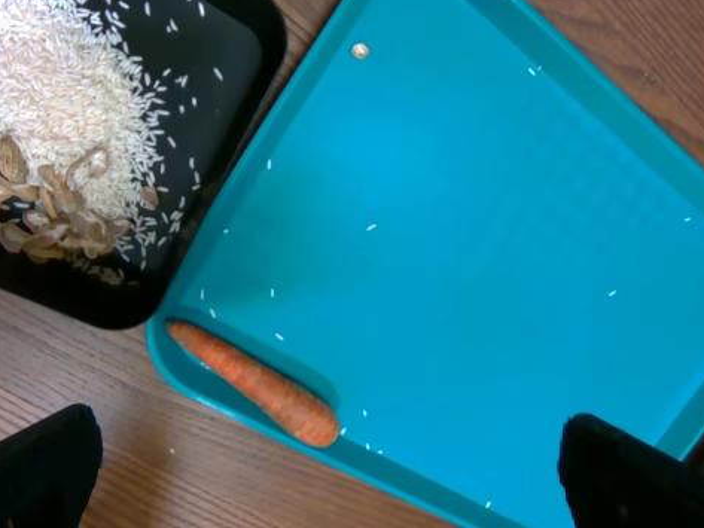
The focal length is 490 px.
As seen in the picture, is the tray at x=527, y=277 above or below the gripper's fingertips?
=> above
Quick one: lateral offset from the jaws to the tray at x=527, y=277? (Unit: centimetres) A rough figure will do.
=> right 13
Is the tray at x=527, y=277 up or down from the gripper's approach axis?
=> down
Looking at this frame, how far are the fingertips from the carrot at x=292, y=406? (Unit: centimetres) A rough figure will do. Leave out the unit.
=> 21
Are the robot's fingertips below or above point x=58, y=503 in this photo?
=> above
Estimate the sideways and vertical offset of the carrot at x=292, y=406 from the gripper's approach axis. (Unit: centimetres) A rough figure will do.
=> left 2, down 14
